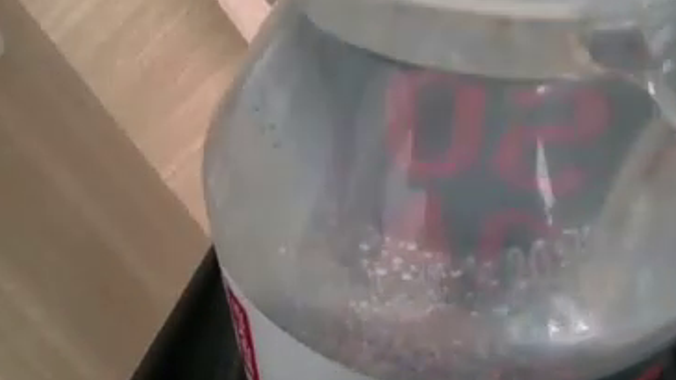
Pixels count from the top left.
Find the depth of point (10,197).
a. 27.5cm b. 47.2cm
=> b.
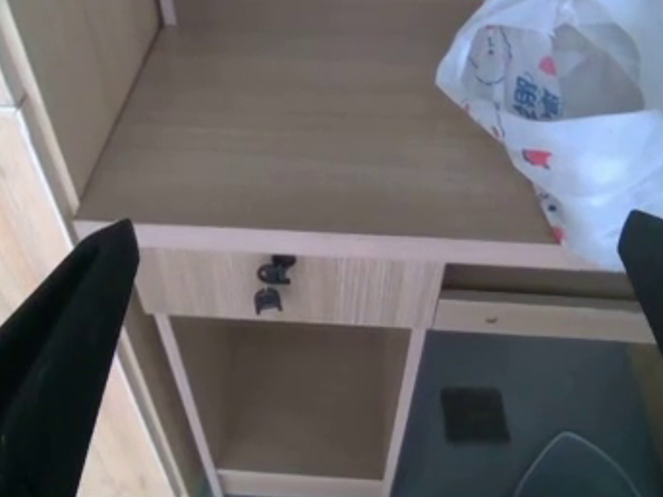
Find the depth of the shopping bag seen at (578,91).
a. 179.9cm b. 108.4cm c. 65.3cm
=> c.
